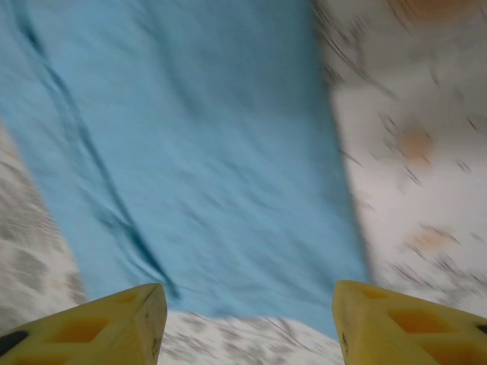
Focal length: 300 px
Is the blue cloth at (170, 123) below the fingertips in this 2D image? Nope.
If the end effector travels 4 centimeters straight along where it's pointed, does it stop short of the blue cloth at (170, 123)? Yep
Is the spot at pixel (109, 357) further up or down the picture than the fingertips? The spot at pixel (109, 357) is further down in the picture.
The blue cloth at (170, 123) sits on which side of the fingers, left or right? The answer is left.
